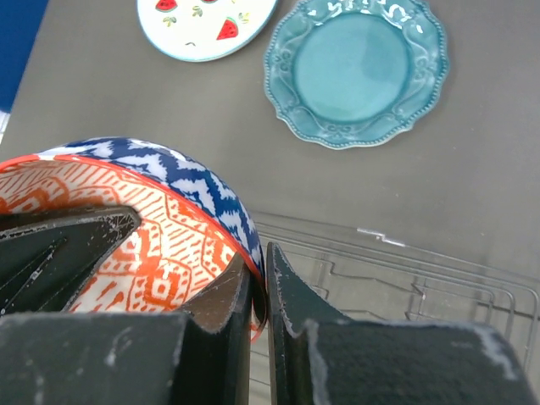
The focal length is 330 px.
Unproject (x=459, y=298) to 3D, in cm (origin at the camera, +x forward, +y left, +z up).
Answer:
(35.1, -20.2, -10.3)

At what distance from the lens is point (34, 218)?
135mm

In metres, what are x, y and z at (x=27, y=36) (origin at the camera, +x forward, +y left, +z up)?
(0.516, 0.379, 0.260)

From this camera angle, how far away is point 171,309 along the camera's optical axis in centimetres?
17.6

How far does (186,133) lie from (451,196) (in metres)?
0.334

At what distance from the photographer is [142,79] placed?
1.544ft

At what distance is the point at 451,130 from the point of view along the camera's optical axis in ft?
1.213

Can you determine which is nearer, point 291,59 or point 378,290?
point 378,290

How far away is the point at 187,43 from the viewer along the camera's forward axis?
0.448 metres

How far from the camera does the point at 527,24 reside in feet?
1.189

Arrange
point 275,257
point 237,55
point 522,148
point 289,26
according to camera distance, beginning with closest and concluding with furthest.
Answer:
1. point 275,257
2. point 522,148
3. point 289,26
4. point 237,55

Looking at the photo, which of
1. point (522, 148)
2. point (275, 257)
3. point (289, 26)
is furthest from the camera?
point (289, 26)

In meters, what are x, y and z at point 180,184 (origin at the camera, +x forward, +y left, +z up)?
(0.107, 0.029, 0.006)

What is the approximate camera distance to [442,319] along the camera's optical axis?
1.158ft

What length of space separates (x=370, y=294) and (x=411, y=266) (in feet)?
0.181

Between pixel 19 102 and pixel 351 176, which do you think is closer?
pixel 351 176

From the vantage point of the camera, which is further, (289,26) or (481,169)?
(289,26)

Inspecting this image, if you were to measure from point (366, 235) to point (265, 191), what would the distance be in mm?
130

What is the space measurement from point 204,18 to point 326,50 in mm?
176

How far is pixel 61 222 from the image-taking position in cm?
14.0

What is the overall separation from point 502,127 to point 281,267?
0.366 meters

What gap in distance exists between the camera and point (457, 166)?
365 millimetres

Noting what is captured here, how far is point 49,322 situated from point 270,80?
401mm
